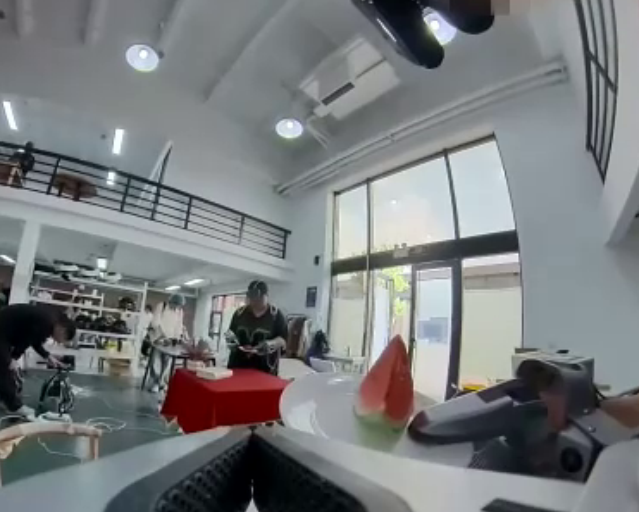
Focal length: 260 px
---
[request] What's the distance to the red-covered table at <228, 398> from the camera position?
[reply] From the look of it, the red-covered table at <228, 398> is 1.17m from the camera.
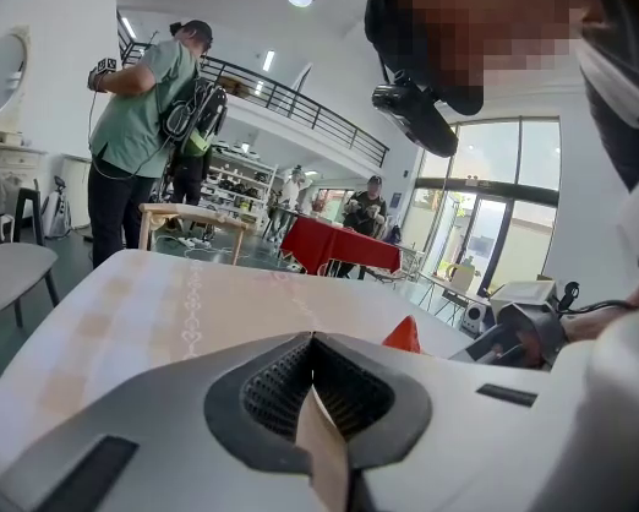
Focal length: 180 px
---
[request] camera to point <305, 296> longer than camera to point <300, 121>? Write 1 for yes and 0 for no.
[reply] 0
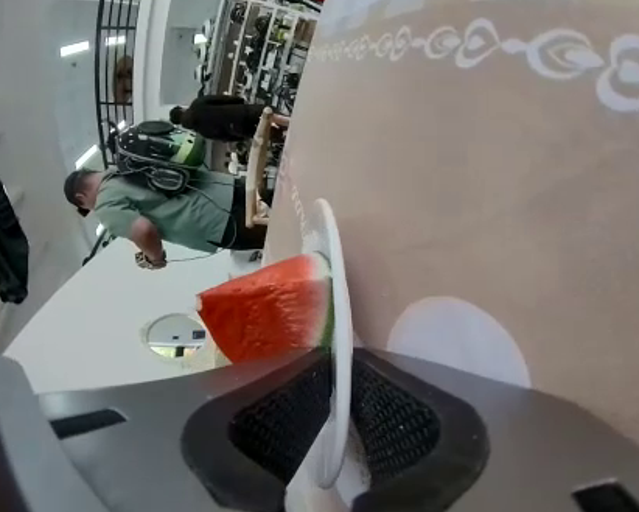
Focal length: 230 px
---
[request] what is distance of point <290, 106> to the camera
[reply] The depth of point <290, 106> is 2.17m.
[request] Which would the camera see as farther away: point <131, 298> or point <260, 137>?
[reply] Comparing point <131, 298> with point <260, 137>, the object at greater depth is point <131, 298>.
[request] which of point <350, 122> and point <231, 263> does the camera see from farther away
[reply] Comparing point <231, 263> and point <350, 122>, the more distant object is point <231, 263>.
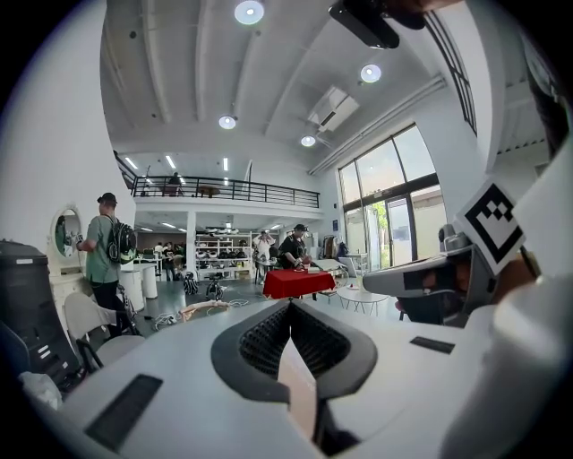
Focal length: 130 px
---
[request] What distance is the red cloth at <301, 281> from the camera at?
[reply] The camera is separated from the red cloth at <301, 281> by 1.52m.
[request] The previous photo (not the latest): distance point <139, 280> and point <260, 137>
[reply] Taking depth into account, point <139, 280> and point <260, 137> are 2.65m apart.
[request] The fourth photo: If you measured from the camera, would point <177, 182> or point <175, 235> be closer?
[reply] Of the two, point <177, 182> and point <175, 235>, the one nearest the camera is point <177, 182>.
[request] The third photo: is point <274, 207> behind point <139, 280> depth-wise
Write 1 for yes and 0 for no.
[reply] 0
